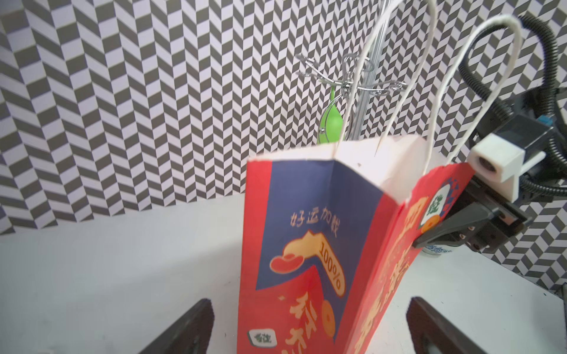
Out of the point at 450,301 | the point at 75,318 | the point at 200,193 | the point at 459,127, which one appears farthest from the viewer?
the point at 459,127

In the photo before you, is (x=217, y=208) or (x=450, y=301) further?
(x=217, y=208)

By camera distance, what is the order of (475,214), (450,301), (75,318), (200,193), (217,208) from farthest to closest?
(200,193)
(217,208)
(450,301)
(75,318)
(475,214)

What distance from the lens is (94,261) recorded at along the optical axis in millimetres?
331

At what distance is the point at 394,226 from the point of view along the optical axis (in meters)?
0.09

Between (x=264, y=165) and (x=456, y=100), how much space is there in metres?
0.74

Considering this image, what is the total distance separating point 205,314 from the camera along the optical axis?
0.271ft

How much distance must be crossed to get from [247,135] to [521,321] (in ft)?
2.36

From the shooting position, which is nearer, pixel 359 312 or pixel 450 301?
pixel 359 312

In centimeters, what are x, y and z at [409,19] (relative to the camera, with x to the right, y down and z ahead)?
(35.5, -53.5, 65.8)

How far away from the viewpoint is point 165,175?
0.48m

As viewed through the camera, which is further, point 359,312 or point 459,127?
point 459,127

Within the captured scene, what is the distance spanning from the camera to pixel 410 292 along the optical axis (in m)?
0.39

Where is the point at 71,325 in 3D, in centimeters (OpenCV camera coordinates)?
(-29.3, 15.9, 25.1)

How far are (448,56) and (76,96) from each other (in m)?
0.90

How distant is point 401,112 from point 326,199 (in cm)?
74.0

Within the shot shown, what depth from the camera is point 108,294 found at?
0.29m

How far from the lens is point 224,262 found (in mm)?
373

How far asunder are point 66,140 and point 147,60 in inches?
7.82

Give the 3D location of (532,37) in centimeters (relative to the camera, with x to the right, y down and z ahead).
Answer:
(55.0, -35.0, 47.5)

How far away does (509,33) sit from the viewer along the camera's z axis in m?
0.50

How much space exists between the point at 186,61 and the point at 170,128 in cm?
13.8

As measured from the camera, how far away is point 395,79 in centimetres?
72.2
